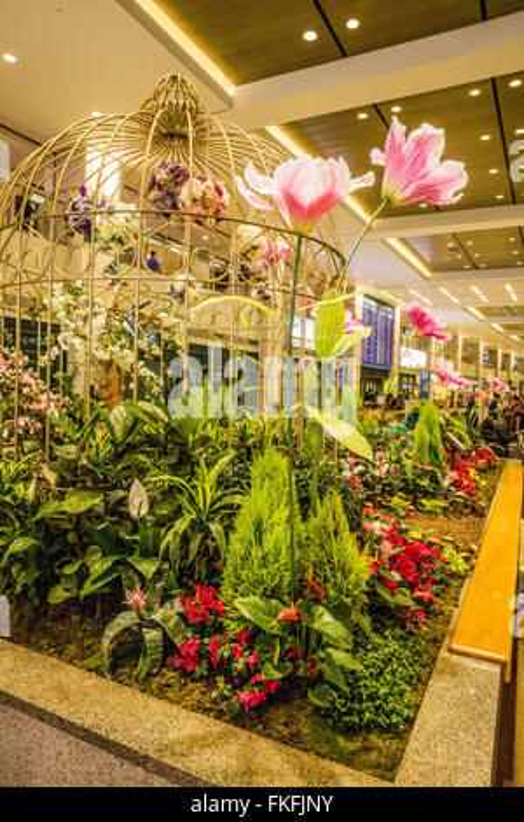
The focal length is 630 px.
Distance between the giant pink flower sculpture at pixel (301, 189) and the point at (407, 165) please
(Unit: feet)
=> 1.1 feet.
camera to the flower stem at pixel (290, 417) distance pls
(Unit: feet)
=> 6.5 feet.
Tell me how much more distant the cypress tree shrub at pixel (262, 541) is than the point at (414, 177). (Unit: feet)
=> 1.9 feet.
